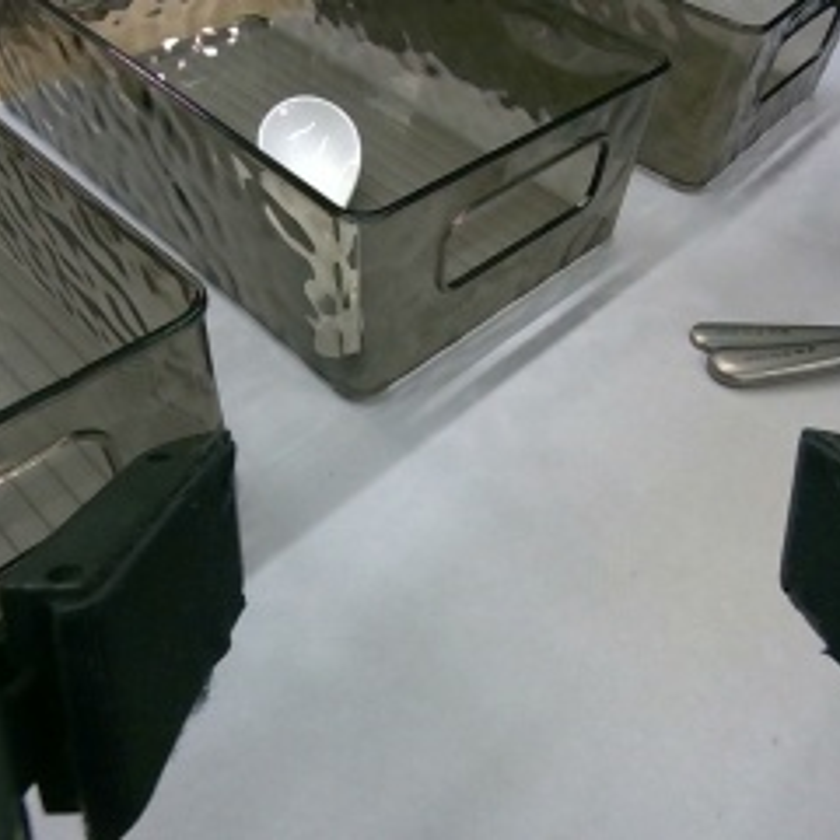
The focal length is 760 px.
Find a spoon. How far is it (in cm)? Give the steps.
Position in the image: (309, 131)
Opposite edges: (274, 109), (359, 172)
Span in pixels = sqrt((359 - 274)^2 + (172 - 109)^2) = 106 px
True span: about 4.5 cm
Distance = focal length * true span / span in pixels = 760 * 4.5 / 106 = 32.3 cm
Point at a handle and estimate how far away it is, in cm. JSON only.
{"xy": [747, 369], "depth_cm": 27.7}
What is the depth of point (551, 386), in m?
0.270
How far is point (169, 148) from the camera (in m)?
0.251
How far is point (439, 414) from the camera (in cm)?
25.8
